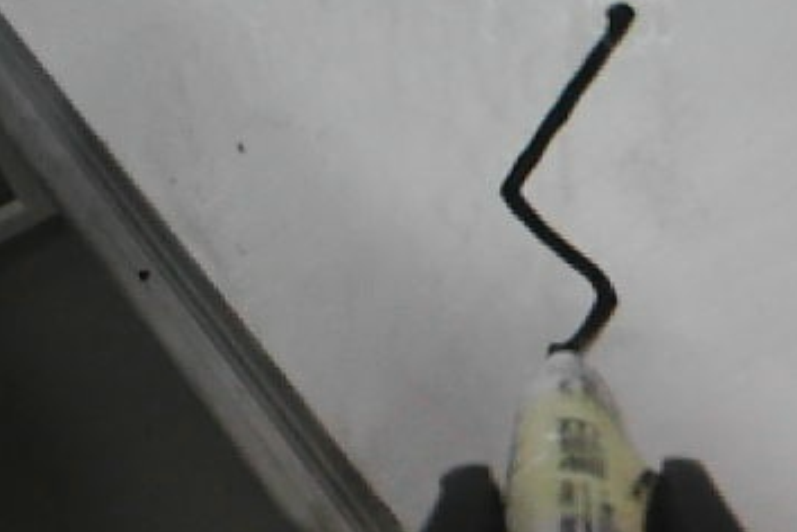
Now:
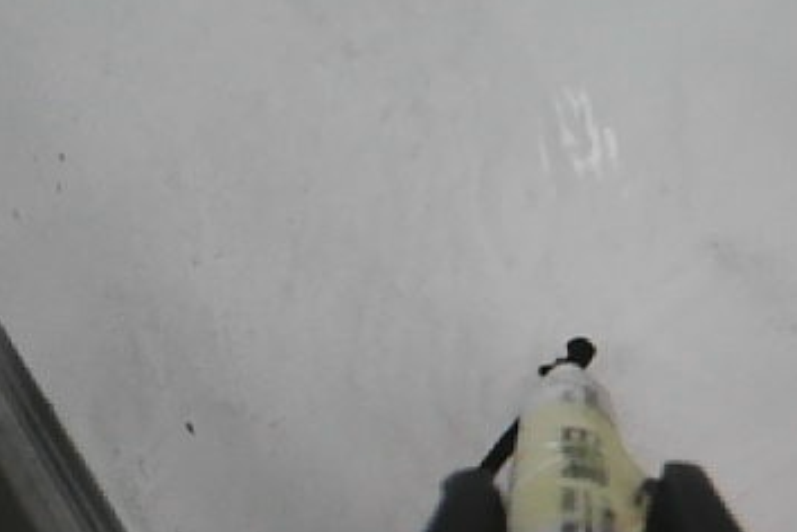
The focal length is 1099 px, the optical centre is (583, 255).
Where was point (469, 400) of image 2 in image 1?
[511, 82]
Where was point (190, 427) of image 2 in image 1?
[241, 147]
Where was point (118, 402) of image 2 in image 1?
[169, 133]
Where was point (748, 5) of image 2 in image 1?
out of view
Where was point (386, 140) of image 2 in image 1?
out of view
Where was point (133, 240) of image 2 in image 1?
out of view
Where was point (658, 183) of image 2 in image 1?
out of view
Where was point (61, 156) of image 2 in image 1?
out of view
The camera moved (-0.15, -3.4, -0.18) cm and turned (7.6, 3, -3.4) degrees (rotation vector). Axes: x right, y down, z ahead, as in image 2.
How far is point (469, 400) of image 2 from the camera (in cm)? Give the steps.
Same point in image 1: (511, 82)
Lens distortion: small
Without the rotation = (511, 82) rotated by (-7.6, -3, 3.4) degrees = (460, 223)
Shift in y = 223 - 400 = -177 px
Pixels from centre = 223 - 255 = -32 px
Depth = (focal length * move down - pixels from centre * move ahead) / shift = (1099 * (-3.4) - (-32) * (-0.18)) / (-177) = (-3736.6 - 5.76) / (-177) = -3742.36 / (-177) = 21.1 cm
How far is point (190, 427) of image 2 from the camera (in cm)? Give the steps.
Same point in image 1: (241, 147)
Lens distortion: small
Without the rotation = (241, 147) rotated by (-7.6, -3, 3.4) degrees = (182, 270)
Shift in y = 270 - 427 = -157 px
Pixels from centre = 270 - 255 = 15 px
Depth = (focal length * move down - pixels from centre * move ahead) / shift = (1099 * (-3.4) - 15 * (-0.18)) / (-157) = (-3736.6 - (-2.7)) / (-157) = -3733.9 / (-157) = 23.8 cm
